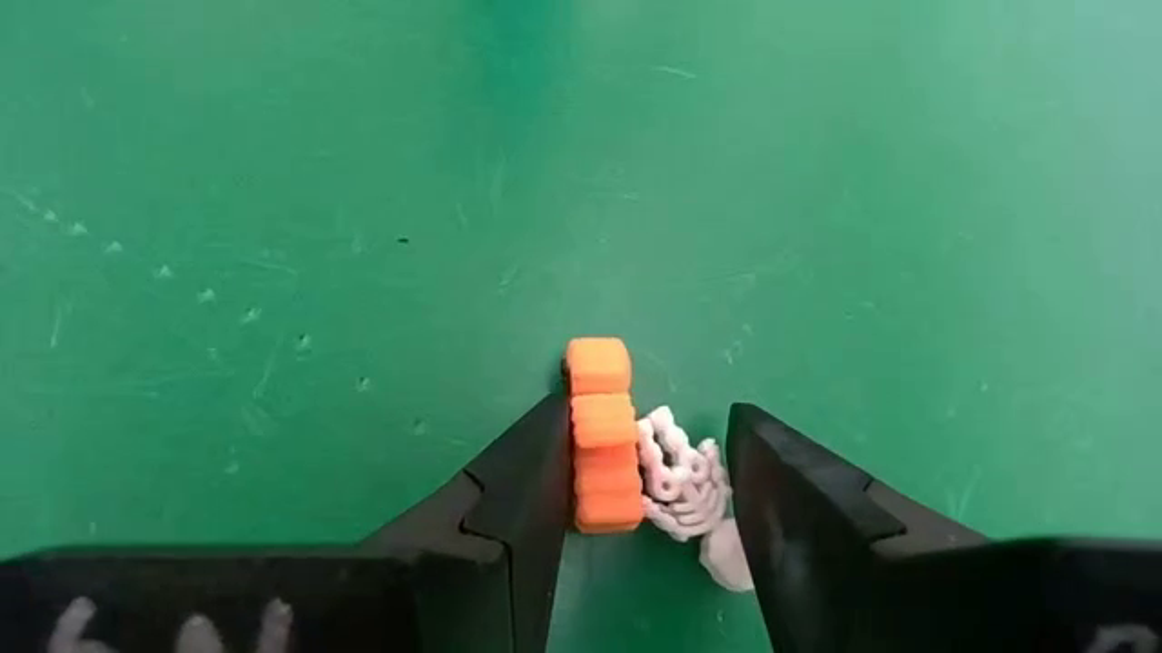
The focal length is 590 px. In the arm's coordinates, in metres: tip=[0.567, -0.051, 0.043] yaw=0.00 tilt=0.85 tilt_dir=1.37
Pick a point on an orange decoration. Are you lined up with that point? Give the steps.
Orange decoration: pixel (600, 436)
Where the gripper would land if lowered vertically: (639, 428)
Offset right in the image: about -0.009 m
Offset up in the image: about -0.005 m
Image right, in the arm's axes = (cos(yaw), sin(yaw)) = (cos(0.00), sin(0.00)) = (1.000, 0.000)
Image up, in the arm's axes = (-sin(yaw), cos(yaw)) = (0.000, 1.000)
Move = offset right * image right + offset up * image up = -0.009 * (1.000, 0.000) + (-0.005) * (0.000, 1.000) = (-0.009, -0.005) m
Goal = tip + move = (0.567, -0.051) + (-0.009, -0.005) = (0.558, -0.056) m
Length of the move = sqrt((-0.009)^2 + (-0.005)^2) = 0.010 m
Lined up (within 0.02 m)? 0.010 < 0.02, so yes
